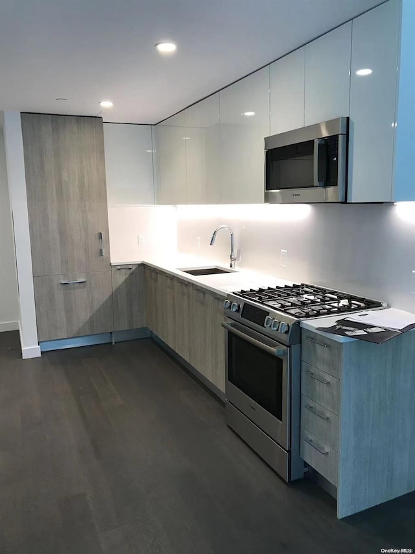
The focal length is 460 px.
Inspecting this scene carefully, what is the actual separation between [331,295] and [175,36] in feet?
5.81

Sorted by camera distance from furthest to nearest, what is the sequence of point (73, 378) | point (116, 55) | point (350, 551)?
point (73, 378) > point (116, 55) > point (350, 551)

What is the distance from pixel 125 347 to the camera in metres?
5.11

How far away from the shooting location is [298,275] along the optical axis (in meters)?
3.40

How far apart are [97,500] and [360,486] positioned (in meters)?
1.37

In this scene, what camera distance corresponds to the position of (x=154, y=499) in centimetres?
245

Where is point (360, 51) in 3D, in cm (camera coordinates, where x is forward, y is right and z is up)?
(234, 78, 114)

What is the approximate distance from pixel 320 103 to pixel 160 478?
2.33m

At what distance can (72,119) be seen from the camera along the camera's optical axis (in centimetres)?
468

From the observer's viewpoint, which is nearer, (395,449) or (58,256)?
(395,449)

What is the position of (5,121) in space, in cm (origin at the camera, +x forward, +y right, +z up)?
(442, -194, 149)

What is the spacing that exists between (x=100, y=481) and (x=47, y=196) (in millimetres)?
3015

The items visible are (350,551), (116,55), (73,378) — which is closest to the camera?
(350,551)

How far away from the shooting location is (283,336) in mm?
2447

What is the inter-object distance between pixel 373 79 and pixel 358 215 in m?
0.80

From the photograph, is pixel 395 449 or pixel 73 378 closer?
pixel 395 449

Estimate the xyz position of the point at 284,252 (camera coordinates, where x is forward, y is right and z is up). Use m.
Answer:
(3.55, 0.60, 0.18)

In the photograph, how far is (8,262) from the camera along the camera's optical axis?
5.77m

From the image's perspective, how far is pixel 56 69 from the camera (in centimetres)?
312

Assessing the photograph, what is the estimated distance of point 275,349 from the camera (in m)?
2.49

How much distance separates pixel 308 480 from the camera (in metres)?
2.59

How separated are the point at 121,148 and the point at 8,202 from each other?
1.61 meters
